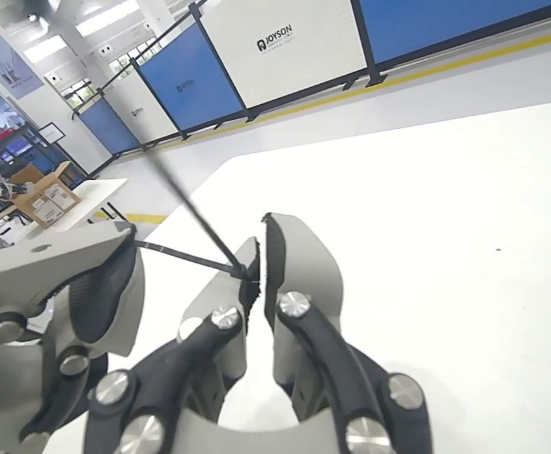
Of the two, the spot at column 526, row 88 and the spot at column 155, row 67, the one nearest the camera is the spot at column 526, row 88.
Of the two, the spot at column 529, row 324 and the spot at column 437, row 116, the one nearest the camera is the spot at column 529, row 324.
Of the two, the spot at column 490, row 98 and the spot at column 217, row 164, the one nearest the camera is the spot at column 490, row 98.
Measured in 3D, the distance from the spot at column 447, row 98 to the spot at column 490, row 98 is 0.7 feet.
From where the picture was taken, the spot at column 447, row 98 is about 5.6 feet away.
